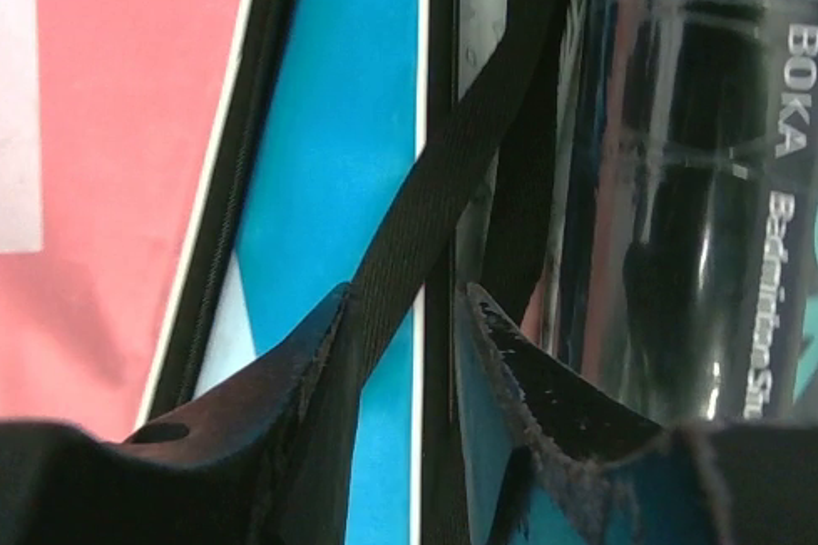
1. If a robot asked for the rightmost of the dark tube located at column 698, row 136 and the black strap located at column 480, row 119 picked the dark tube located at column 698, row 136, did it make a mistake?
no
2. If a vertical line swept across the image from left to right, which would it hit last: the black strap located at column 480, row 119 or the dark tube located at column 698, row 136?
the dark tube
